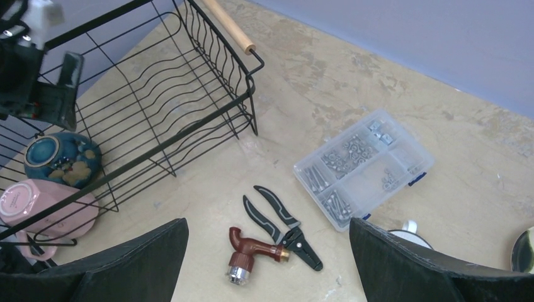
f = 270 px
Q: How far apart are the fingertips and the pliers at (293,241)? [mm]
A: 324 millimetres from the fingertips.
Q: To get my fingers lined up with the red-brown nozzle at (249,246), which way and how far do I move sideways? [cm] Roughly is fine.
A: My estimate is 3 centimetres left.
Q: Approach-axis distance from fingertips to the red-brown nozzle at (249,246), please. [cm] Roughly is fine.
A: I'd say 14 centimetres.
